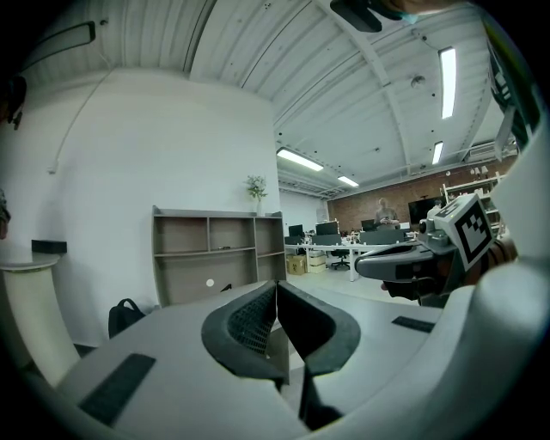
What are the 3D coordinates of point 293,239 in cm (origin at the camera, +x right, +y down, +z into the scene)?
(58.1, 64.3, 404.1)

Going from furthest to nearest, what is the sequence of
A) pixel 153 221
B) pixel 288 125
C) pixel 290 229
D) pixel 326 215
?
pixel 326 215, pixel 290 229, pixel 288 125, pixel 153 221

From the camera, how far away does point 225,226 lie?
964 mm

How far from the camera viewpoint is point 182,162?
0.831 metres

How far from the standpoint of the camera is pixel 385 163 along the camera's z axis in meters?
3.301

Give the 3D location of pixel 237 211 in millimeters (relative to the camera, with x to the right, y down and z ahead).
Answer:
(-306, -59, 1042)

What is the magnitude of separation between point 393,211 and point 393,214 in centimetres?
7.8

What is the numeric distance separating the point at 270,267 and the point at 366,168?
4.631 meters

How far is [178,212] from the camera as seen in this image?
78.1 centimetres

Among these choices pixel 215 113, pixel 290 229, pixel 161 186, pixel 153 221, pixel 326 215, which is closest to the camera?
pixel 153 221

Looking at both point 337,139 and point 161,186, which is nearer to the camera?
point 161,186

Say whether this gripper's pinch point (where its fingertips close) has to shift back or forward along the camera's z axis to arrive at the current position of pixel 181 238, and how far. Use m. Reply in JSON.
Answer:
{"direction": "forward", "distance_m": 0.665}

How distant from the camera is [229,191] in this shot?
40.50 inches

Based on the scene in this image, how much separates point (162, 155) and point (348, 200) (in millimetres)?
6262

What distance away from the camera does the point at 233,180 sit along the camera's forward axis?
1056 mm

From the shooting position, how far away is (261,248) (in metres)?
1.104

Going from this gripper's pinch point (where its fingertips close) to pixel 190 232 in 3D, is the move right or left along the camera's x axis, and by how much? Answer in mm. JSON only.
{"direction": "left", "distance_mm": 598}

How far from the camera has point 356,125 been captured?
2.073 metres

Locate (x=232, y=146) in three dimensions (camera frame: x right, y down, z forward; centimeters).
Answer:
(-39.6, -67.6, 108.9)

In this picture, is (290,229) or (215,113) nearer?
(215,113)

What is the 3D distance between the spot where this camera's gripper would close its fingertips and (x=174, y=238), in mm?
939

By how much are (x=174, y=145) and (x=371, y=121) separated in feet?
10.755

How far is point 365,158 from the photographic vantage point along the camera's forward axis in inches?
125.91

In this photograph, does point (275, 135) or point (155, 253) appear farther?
point (275, 135)

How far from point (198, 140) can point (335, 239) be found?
310.9cm

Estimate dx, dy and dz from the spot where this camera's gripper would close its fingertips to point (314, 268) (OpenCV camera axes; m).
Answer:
(1.131, 1.365, 3.386)

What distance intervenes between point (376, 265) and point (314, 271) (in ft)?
12.432
